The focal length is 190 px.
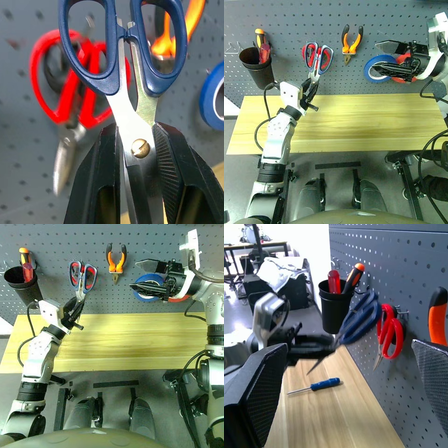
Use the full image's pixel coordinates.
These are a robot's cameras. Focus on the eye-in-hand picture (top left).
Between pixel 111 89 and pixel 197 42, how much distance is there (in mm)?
236

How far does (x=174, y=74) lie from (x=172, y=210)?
6.7 cm

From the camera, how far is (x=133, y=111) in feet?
0.31

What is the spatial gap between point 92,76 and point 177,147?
0.05 meters

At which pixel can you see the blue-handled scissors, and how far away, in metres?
(131, 112), 0.094 metres

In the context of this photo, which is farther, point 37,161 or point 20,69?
point 37,161

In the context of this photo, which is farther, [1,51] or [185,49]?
[1,51]

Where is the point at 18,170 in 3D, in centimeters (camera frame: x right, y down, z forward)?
(-11.3, 7.2, 22.7)

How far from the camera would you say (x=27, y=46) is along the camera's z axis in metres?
0.19

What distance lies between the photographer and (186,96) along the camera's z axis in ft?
0.95

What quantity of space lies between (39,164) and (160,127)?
0.19 metres

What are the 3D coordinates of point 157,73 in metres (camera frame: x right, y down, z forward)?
(0.024, -0.020, 0.096)

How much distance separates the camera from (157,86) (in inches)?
3.71

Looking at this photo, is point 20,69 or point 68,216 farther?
point 20,69

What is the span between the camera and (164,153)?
0.08 m

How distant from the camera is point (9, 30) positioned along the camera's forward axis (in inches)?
7.00

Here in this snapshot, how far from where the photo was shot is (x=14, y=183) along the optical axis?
0.757 feet

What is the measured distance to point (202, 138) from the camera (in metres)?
0.34
